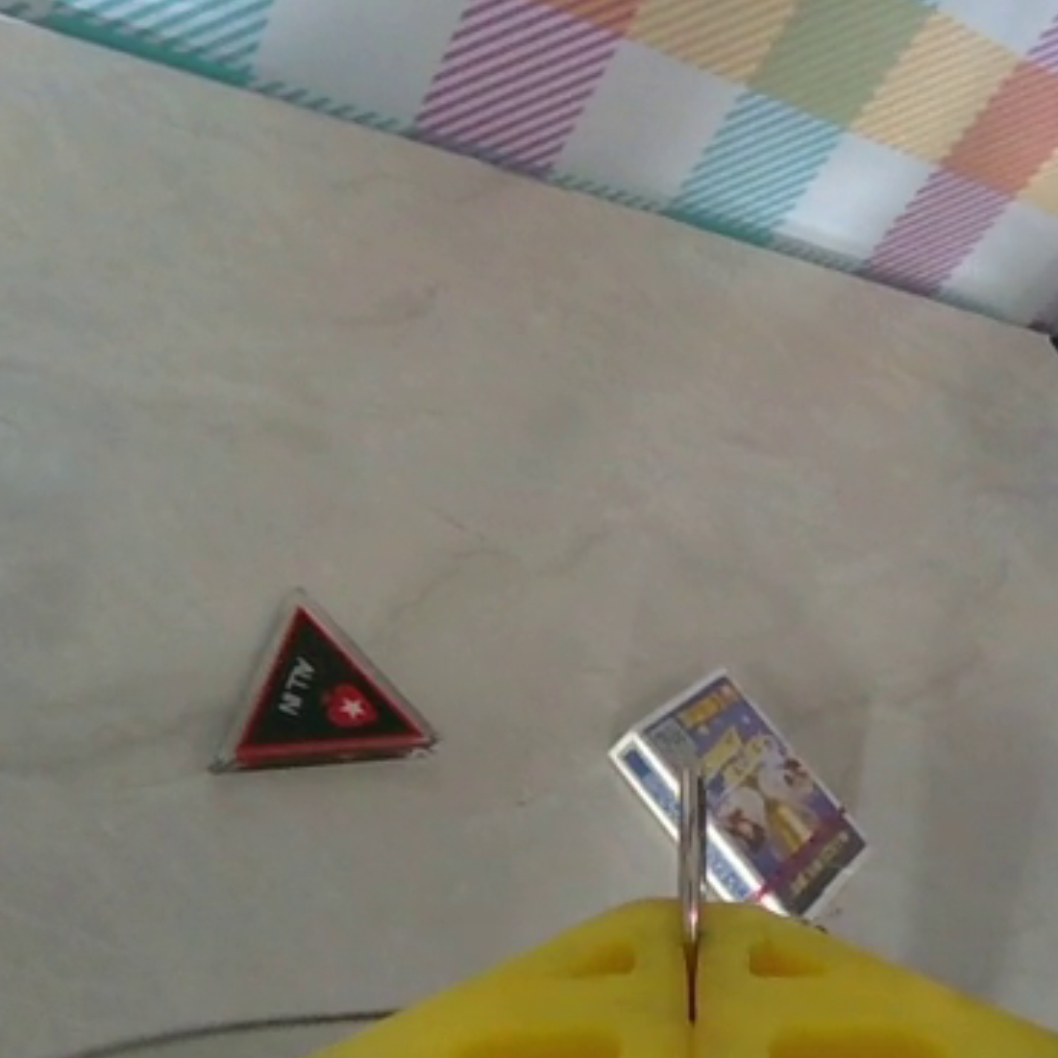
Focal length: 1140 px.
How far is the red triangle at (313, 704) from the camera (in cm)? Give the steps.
Real size ~ 5.4 cm
Endpoints: (255, 678), (418, 751)
Size in pixels = sqrt((418 - 255)**2 + (751 - 678)**2) = 179 px
Depth = focal length * real size / size in pixels = 1140 * 5.4 / 179 = 34.4 cm
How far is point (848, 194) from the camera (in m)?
0.767
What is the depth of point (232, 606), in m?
0.355
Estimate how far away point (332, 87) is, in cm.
57.8
